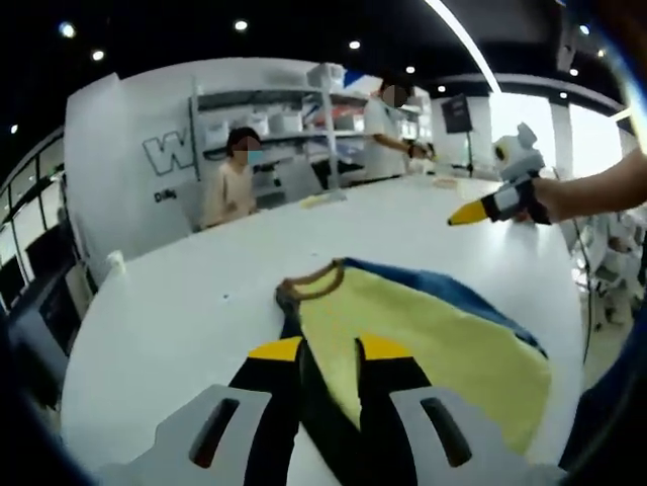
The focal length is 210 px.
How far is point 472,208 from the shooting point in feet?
0.76

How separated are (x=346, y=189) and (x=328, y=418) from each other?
1287mm

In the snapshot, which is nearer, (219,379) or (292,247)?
(219,379)

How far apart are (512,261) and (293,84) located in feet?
10.66

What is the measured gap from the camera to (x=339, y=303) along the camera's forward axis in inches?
13.61

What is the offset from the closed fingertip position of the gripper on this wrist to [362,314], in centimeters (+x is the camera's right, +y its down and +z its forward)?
(5.3, 5.5, 19.0)

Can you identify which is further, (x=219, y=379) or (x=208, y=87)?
(x=208, y=87)

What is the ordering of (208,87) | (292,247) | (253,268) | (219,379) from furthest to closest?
(208,87), (292,247), (253,268), (219,379)

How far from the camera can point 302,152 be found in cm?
284.0

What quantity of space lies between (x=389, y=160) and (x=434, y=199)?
2.347ft

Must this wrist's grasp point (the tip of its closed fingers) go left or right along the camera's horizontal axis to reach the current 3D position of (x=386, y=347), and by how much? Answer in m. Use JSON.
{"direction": "right", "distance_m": 0.031}

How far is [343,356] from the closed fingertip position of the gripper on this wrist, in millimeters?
139

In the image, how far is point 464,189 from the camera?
1115mm

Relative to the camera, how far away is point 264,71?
2113 millimetres

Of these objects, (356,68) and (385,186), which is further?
(356,68)

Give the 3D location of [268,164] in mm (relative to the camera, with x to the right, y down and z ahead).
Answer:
(-785, -1043, 2587)

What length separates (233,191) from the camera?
1.25m

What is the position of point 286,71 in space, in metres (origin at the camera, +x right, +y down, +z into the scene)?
(-0.603, -2.469, 2.295)

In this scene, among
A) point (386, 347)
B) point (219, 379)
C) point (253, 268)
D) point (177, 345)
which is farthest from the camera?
point (253, 268)

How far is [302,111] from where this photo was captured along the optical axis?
2672 mm

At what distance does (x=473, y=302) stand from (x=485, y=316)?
0.04 meters

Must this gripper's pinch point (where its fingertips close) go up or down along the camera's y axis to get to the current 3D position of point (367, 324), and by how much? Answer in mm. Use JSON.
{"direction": "down", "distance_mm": 63}

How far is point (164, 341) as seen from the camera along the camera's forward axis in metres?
0.27

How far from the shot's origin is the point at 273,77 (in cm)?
222.0

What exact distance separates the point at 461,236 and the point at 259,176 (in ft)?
8.27

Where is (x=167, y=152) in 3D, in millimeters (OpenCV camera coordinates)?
(-1827, -1046, 1761)

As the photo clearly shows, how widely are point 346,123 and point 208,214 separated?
7.490ft
